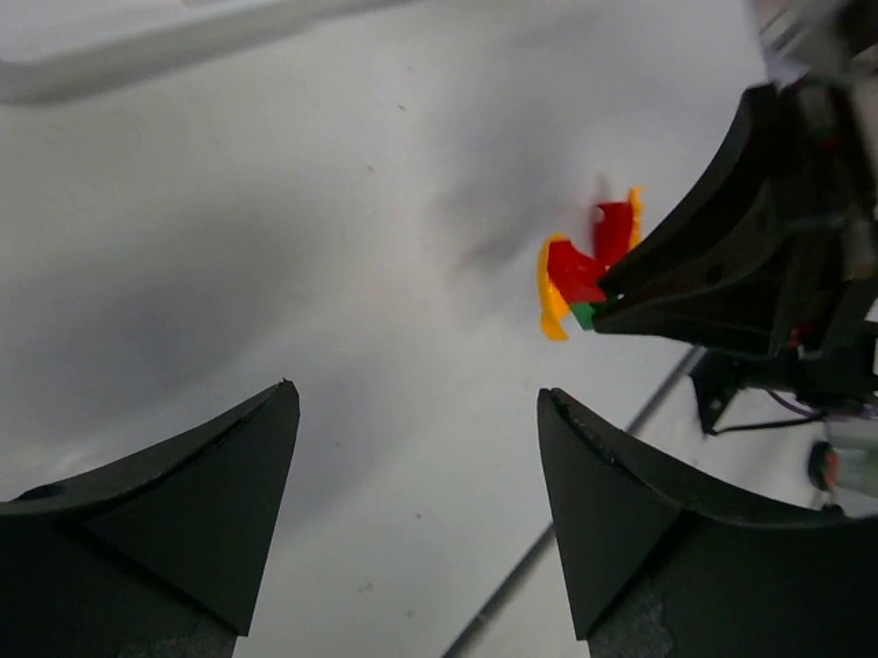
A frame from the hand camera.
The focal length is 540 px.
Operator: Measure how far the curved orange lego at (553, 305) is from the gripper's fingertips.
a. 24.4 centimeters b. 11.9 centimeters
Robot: b. 11.9 centimeters
